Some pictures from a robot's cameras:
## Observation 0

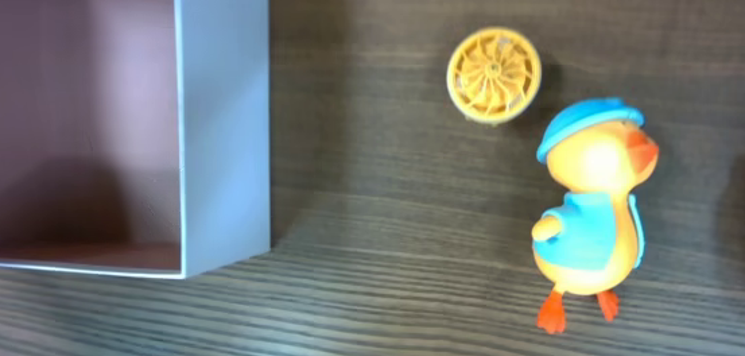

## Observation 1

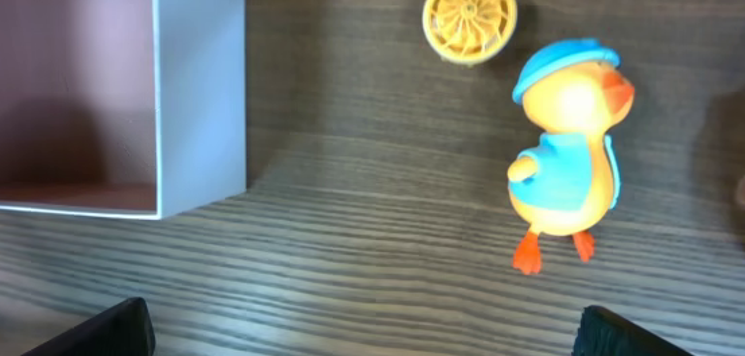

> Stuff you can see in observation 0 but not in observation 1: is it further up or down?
up
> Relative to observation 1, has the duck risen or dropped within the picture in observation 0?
dropped
